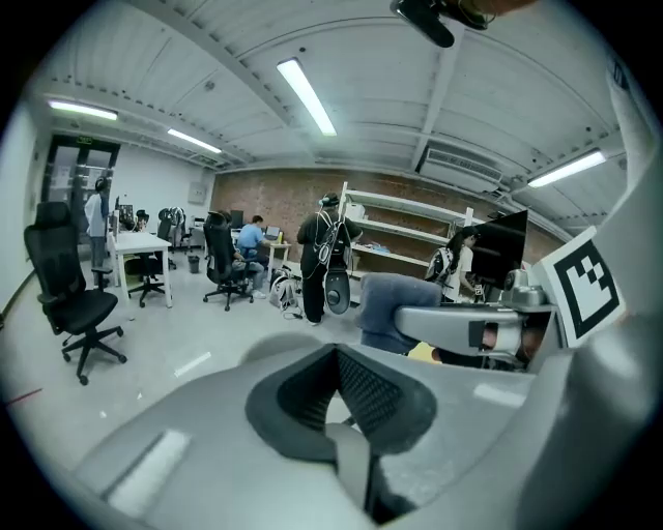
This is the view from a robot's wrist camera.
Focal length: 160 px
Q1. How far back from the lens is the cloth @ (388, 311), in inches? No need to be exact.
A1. Approximately 6 in.

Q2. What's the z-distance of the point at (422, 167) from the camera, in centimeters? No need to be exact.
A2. It's 206 cm away.

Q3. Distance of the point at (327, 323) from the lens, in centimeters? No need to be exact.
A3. Around 195 cm.

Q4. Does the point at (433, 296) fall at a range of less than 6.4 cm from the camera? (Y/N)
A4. N

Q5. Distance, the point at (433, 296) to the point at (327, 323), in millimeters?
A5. 1952 mm

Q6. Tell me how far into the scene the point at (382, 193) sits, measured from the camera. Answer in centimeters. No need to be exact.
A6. 264 cm.

